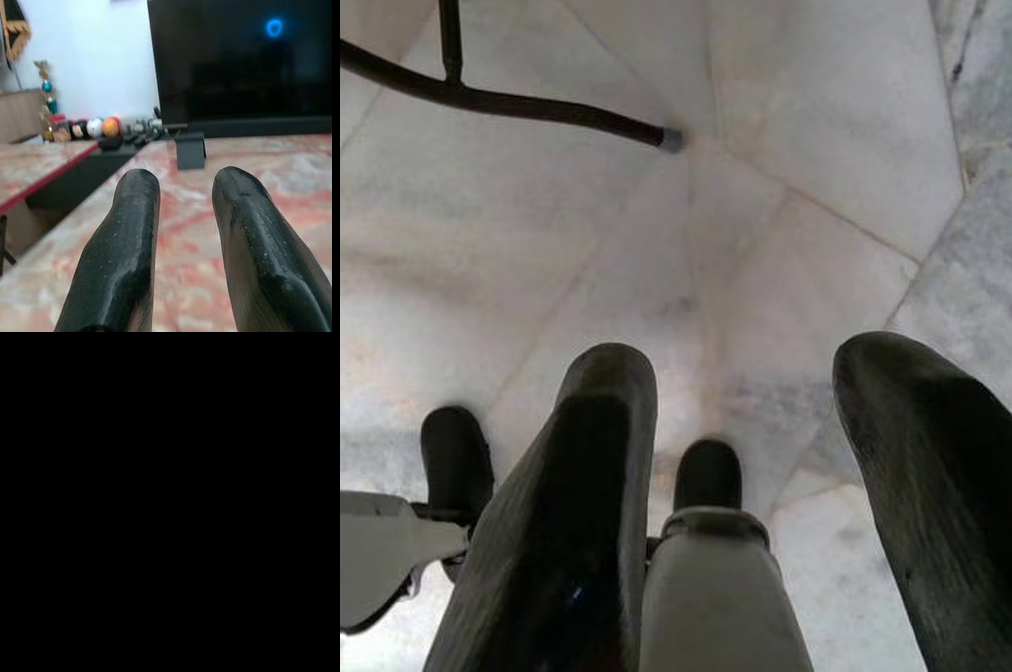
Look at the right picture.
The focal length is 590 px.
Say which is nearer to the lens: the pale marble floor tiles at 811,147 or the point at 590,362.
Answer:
The point at 590,362, it seems.
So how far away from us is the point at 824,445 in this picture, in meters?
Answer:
Looks like 0.634 meters.
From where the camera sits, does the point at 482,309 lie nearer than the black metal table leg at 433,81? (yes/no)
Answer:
No
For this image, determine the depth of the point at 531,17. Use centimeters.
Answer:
65.7 centimeters from the camera.
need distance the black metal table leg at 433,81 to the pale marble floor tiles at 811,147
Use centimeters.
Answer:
That's roughly 38.8 centimeters.
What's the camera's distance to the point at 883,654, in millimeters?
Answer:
Depth: 624 millimeters.
